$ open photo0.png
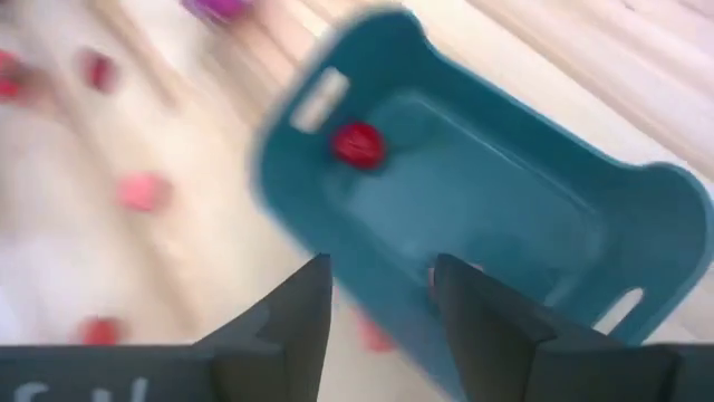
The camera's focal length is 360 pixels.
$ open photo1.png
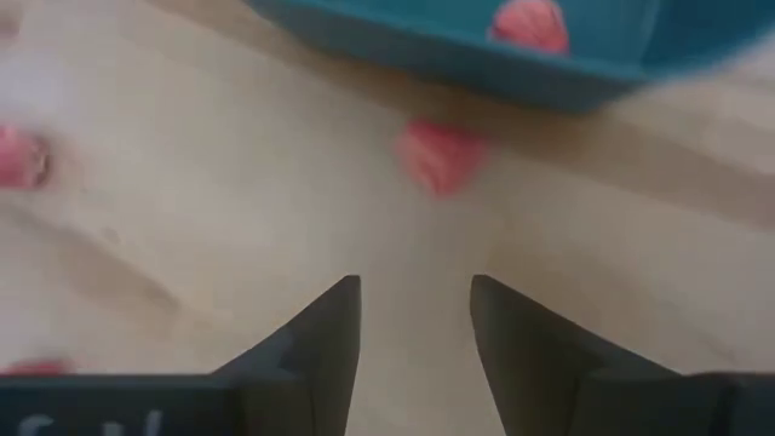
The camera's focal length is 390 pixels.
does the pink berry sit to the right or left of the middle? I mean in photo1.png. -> left
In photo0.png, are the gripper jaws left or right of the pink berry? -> right
